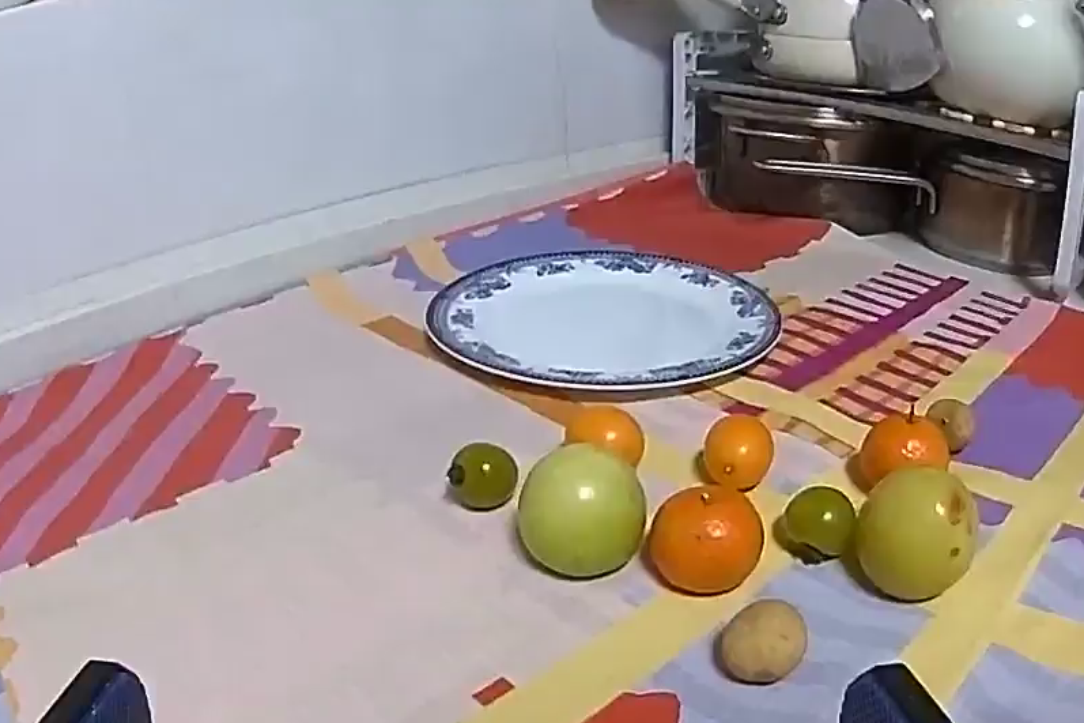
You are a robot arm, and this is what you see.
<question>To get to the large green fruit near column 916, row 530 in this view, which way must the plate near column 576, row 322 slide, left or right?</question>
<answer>right</answer>
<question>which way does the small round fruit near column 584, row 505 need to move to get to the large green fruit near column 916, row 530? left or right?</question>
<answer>right</answer>
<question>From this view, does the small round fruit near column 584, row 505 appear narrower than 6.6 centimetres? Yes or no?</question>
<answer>Yes</answer>
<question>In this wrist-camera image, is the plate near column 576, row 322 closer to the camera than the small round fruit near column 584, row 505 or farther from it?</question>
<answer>farther</answer>
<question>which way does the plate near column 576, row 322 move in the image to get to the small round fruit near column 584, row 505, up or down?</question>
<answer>down</answer>
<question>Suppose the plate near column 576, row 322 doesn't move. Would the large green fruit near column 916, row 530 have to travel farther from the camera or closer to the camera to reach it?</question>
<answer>farther</answer>
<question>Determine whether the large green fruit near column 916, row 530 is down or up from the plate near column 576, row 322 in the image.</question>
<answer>down</answer>
